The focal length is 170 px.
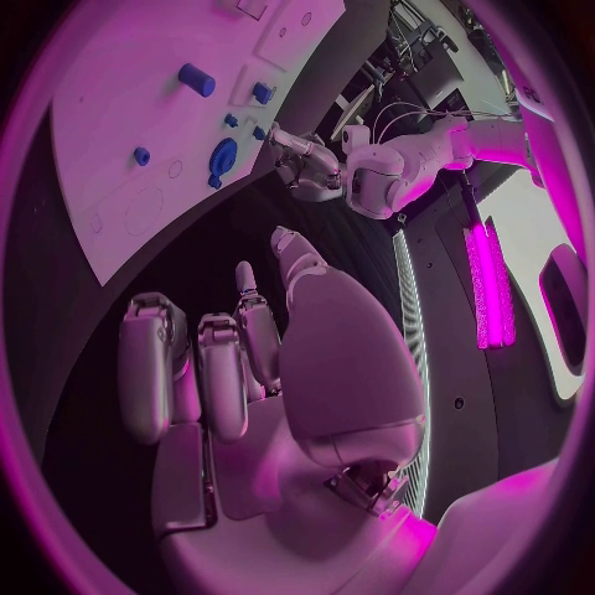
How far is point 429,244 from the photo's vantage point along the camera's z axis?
5.872 ft

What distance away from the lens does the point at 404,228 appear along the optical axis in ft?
8.227

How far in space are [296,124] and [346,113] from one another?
1308mm

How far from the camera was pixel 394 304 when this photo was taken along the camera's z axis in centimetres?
159.5

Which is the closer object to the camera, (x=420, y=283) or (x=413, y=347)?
(x=413, y=347)

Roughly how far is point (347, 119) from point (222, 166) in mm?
1666

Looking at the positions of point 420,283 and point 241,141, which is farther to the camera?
point 420,283

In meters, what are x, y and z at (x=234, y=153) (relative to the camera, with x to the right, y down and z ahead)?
(-0.103, -0.204, 0.244)

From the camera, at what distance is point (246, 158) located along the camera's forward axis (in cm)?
32.4

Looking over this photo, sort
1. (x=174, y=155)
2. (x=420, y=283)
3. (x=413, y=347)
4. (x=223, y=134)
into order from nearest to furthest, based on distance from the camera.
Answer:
(x=174, y=155) < (x=223, y=134) < (x=413, y=347) < (x=420, y=283)

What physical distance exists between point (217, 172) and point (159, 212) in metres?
0.115

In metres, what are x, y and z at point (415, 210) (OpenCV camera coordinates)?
(2.196, -1.245, 2.359)

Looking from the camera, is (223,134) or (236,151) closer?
(223,134)

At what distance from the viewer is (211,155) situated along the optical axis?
21.5 centimetres

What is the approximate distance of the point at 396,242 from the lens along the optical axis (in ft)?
8.210

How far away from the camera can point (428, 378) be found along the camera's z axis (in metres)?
1.002

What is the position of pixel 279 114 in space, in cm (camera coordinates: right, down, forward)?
(-3.1, -33.3, 29.4)

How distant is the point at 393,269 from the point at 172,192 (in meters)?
2.333

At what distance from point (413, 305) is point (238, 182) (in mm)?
1865

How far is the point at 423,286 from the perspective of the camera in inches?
60.63

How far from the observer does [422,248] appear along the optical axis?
1885 millimetres

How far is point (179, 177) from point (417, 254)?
2.570 m

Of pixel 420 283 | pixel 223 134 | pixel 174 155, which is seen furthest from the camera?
pixel 420 283
